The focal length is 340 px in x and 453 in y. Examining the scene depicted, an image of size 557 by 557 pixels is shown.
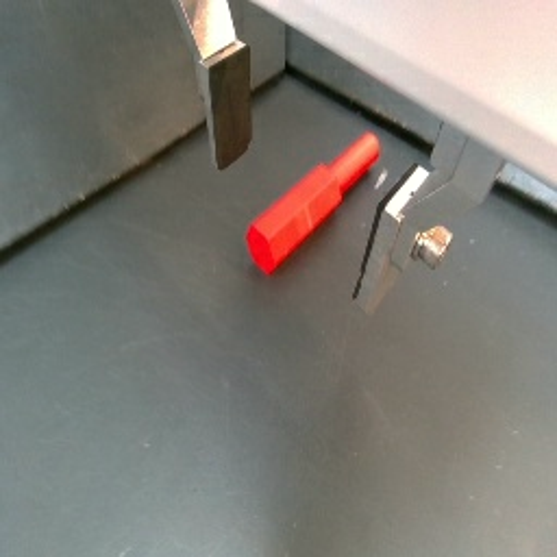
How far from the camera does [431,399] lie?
14.5 centimetres

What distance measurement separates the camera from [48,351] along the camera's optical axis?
15.8 centimetres

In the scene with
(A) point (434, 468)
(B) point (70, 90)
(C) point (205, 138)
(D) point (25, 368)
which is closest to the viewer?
(A) point (434, 468)

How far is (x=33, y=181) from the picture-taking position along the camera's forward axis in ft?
0.623

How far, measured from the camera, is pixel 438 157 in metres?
0.093

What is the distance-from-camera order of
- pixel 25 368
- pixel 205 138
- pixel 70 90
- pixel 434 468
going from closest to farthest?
pixel 434 468 → pixel 25 368 → pixel 70 90 → pixel 205 138

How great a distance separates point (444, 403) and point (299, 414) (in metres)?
0.062

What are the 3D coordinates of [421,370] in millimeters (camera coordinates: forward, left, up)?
(152, -67, -30)

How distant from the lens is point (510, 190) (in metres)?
0.206

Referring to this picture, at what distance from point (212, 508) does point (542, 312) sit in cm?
17.0

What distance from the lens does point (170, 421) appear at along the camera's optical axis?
14.1cm

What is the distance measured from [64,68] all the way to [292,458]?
0.675 ft

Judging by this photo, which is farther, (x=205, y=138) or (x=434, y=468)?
(x=205, y=138)

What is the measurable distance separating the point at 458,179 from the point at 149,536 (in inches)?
5.20

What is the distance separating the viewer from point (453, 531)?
0.394 feet

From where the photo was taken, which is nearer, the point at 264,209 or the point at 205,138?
the point at 264,209

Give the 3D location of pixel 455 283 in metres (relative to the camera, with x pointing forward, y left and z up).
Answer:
(0.177, -0.096, -0.001)

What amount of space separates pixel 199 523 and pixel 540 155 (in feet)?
0.417

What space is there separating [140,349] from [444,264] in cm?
16.1

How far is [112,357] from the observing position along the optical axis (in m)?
0.157

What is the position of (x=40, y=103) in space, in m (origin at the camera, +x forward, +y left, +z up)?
(0.192, 0.132, 0.076)

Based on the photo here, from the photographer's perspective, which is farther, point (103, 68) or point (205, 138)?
point (205, 138)

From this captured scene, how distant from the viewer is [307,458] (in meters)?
0.134
